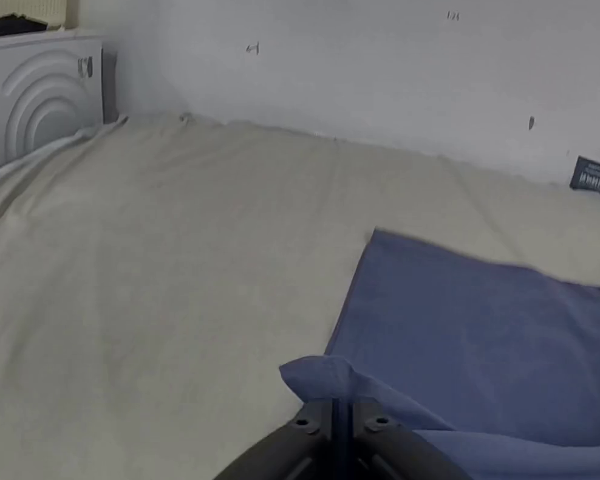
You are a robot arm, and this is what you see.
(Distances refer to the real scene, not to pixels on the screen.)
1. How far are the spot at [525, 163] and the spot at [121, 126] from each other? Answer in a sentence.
The direct distance between the spot at [525, 163] and the spot at [121, 126] works out to 52.9 inches.
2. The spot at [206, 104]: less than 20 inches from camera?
Nope.
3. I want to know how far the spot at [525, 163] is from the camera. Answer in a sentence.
The image puts the spot at [525, 163] at a depth of 40.3 inches.
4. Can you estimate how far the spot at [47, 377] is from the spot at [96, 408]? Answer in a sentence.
Measured in 3D, the distance from the spot at [96, 408] to the spot at [47, 377] is 2.5 inches.
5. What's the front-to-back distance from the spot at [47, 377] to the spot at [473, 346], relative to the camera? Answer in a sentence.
Behind the spot at [47, 377], at a greater camera distance, sits the spot at [473, 346], by 2.7 inches.
